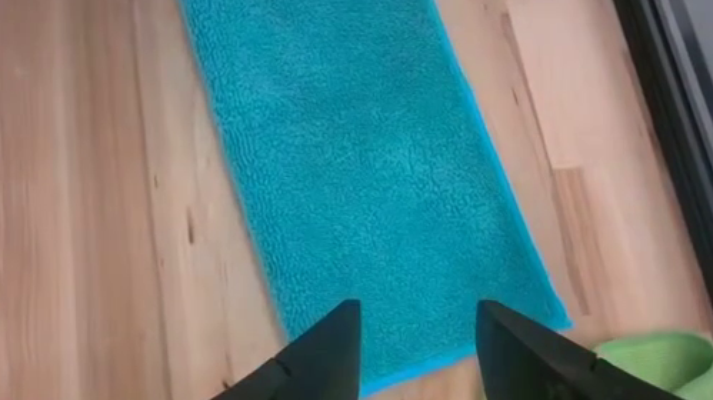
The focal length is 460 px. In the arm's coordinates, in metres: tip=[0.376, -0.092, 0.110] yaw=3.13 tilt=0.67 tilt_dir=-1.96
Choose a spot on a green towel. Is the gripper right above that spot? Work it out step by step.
Green towel: pixel (676, 360)
Where the gripper would land: (325, 338)
Error right in the picture ≈ 0.209 m
Error up in the picture ≈ -0.011 m
Picture right, in the arm's axes = (cos(yaw), sin(yaw)) = (cos(3.13), sin(3.13)) = (-1.000, 0.012)
Picture up, in the arm's axes = (-sin(yaw), cos(yaw)) = (-0.012, -1.000)
Move = error right · picture right + error up · picture up = 0.209 · (-1.000, 0.012) + (-0.011) · (-0.012, -1.000) = (-0.209, 0.014) m
New position = tip + move = (0.376, -0.092) + (-0.209, 0.014) = (0.167, -0.078) m
Length of the move = √((-0.209)² + 0.014²) = 0.209 m
Lined up (within 0.02 m)? 0.209 ≥ 0.02, so no
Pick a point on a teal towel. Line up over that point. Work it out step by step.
Teal towel: pixel (387, 227)
Where the gripper would land: (325, 338)
Error right in the picture ≈ 0.032 m
Error up in the picture ≈ 0.058 m
Picture right, in the arm's axes = (cos(yaw), sin(yaw)) = (cos(3.13), sin(3.13)) = (-1.000, 0.012)
Picture up, in the arm's axes = (-sin(yaw), cos(yaw)) = (-0.012, -1.000)
Move = error right · picture right + error up · picture up = 0.032 · (-1.000, 0.012) + 0.058 · (-0.012, -1.000) = (-0.033, -0.058) m
New position = tip + move = (0.376, -0.092) + (-0.033, -0.058) = (0.343, -0.150) m
Length of the move = √((-0.033)² + (-0.058)²) = 0.067 m
Lined up before moving (within 0.02 m)? 0.067 ≥ 0.02, so no
